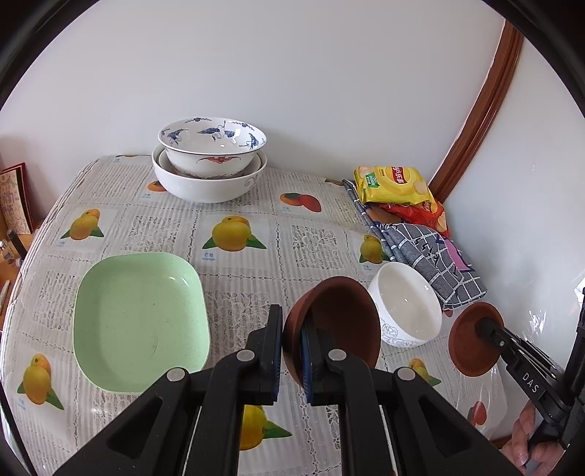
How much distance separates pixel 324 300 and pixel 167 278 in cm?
18.3

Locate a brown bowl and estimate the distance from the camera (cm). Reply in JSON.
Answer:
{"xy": [340, 322], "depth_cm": 12.6}

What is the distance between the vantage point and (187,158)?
265 millimetres

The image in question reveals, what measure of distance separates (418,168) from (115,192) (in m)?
0.773

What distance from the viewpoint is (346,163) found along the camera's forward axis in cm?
52.4

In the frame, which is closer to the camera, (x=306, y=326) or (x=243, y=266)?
(x=306, y=326)

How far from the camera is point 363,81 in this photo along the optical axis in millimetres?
367

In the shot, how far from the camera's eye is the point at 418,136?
489 millimetres

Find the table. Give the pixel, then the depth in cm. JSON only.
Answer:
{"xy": [234, 216], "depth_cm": 33.1}

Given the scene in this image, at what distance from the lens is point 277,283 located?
0.940ft

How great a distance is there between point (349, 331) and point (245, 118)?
44.3cm

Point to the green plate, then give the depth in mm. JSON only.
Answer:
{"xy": [141, 319], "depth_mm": 189}

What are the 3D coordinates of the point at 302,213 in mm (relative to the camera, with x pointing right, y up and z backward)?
(25, 74, -401)

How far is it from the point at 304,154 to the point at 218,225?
293 mm

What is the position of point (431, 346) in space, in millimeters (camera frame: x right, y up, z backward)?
(233, -149, -291)

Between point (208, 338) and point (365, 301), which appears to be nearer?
point (365, 301)

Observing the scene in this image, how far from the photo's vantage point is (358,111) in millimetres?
426

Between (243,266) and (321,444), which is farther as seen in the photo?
(243,266)

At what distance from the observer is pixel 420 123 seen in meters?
0.457

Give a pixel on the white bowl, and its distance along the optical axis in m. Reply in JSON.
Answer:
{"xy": [406, 304], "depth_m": 0.294}

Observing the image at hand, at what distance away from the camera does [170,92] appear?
312mm
